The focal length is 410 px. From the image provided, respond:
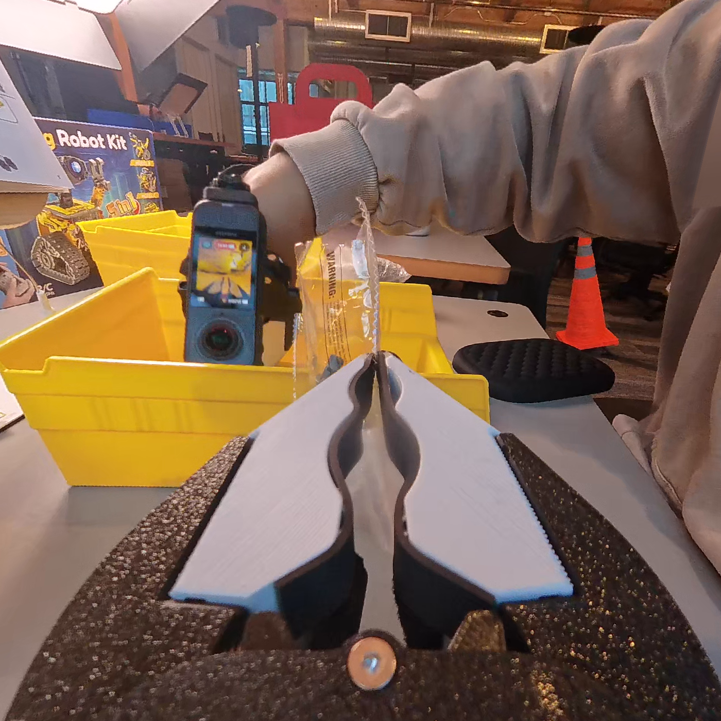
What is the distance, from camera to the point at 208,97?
5.28m

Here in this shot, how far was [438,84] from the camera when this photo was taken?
0.38 meters

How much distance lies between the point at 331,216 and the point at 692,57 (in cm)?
28.5

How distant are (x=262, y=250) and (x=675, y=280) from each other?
33.3cm

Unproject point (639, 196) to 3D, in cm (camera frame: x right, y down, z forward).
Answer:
(24.8, -14.2, 36.9)

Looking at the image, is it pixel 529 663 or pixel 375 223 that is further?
pixel 375 223

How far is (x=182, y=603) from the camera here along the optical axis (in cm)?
6.1

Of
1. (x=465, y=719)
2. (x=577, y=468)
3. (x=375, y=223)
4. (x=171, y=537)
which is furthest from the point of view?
(x=375, y=223)

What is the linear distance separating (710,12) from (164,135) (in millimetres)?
3341

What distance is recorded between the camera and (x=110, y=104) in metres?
0.70

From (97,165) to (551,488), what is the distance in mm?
779

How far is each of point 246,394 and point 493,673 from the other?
8.55 inches

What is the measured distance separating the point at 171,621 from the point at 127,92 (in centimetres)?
85.3

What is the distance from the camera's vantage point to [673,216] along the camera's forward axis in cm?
36.2

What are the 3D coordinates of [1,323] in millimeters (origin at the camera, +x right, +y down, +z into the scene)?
(-437, -39, 541)

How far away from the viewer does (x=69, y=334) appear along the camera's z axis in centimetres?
30.5

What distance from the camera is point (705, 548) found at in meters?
0.24

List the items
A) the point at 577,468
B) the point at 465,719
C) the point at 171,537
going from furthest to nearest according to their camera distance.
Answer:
1. the point at 577,468
2. the point at 171,537
3. the point at 465,719

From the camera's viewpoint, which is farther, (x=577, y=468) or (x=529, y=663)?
(x=577, y=468)

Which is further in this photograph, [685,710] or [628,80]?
[628,80]

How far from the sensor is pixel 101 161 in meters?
0.67

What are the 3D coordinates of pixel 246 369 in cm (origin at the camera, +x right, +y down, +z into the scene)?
(-6.4, 0.7, 23.9)

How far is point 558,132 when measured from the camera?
0.38m
